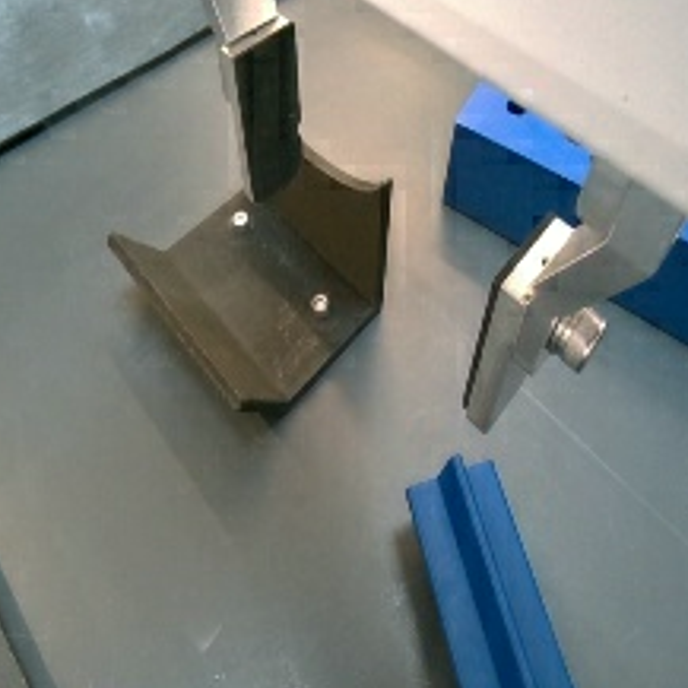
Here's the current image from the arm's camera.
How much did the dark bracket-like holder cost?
Can't tell from the photo.
Could you estimate how far the point @ (543, 172) is from the camera, in millimetres? A rough figure will do. Write numbers in words.
two hundred ninety-two millimetres
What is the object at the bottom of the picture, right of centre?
It's a long blue bar with a raised ridge running along it.
Check if point (664, 236) is closer to camera than point (11, 673).
yes
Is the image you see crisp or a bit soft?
A bit soft and grainy.
The point @ (505, 613) and the fixture @ (274, 283): which one is nearer to the camera?
the point @ (505, 613)
